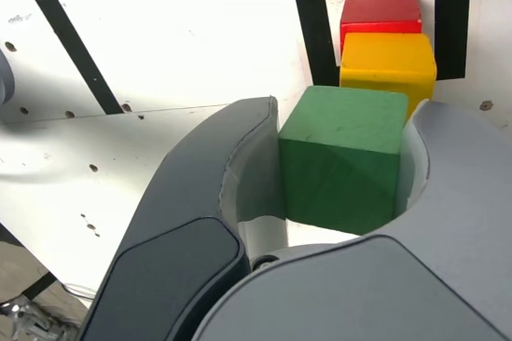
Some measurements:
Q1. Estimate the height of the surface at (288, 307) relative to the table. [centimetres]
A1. 19.7

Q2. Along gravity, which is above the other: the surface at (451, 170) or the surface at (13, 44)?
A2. surface at (451, 170)

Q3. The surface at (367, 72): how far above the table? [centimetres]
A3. 8.1

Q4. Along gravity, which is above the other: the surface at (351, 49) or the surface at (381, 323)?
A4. surface at (381, 323)

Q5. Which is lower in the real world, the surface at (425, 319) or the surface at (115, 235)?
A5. surface at (115, 235)

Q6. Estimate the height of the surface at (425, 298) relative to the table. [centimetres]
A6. 19.3

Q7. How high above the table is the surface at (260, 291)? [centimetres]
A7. 19.5

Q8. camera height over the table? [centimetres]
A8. 22.3

